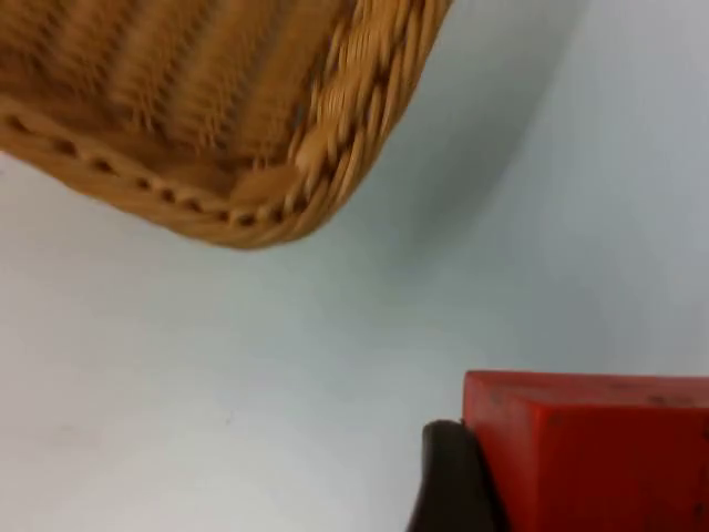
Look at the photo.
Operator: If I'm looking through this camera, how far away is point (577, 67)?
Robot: Roughly 26.6 cm
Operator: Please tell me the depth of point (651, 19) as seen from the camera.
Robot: Roughly 27.0 cm
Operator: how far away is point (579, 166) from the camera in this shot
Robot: Roughly 26.2 cm
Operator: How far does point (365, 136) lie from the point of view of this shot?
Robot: Roughly 19.2 cm
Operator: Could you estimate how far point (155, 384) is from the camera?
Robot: Roughly 24.5 cm
